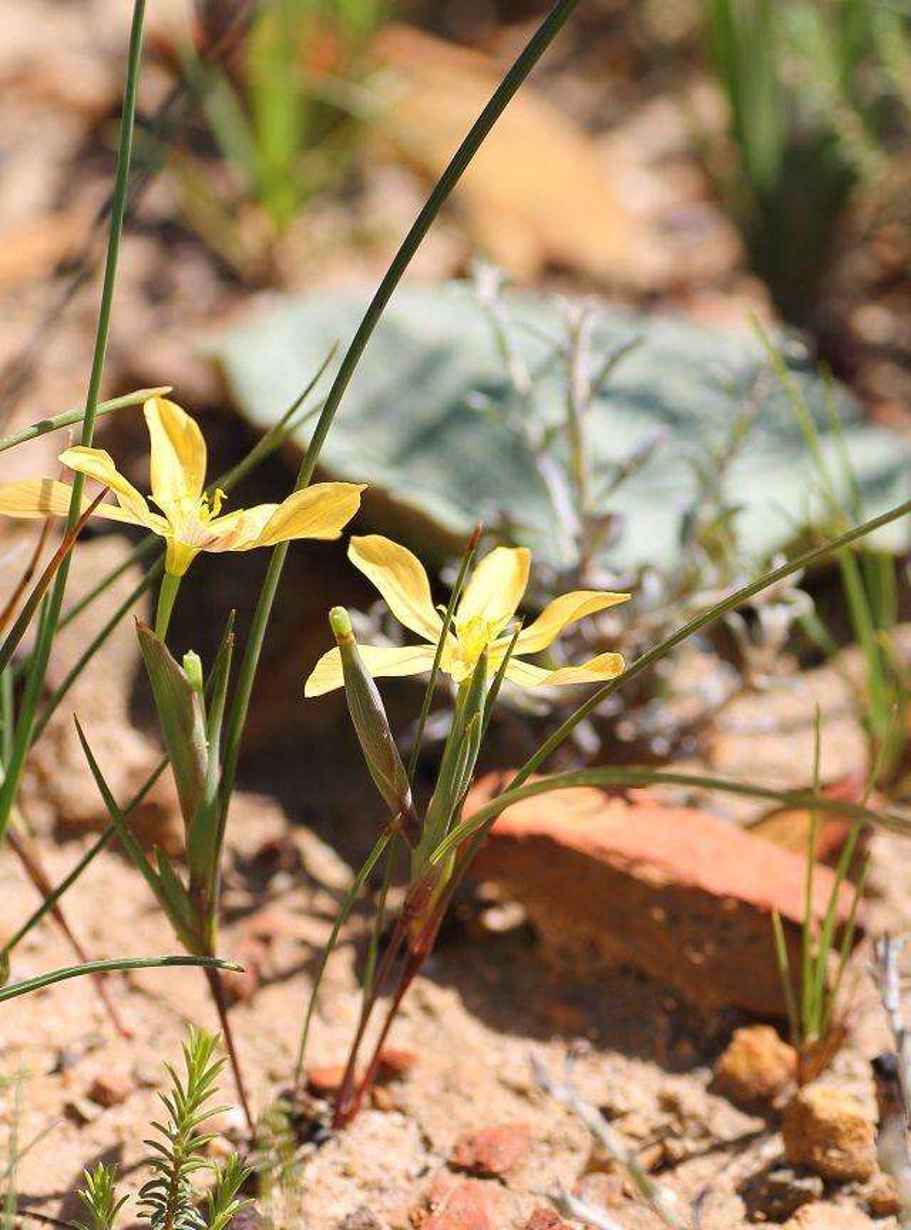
physical length of the flower bud @ [372, 726]: 0.028 m
nearer the camera, the reddish stone @ [654, 891] or the flower bud @ [372, 726]: The flower bud
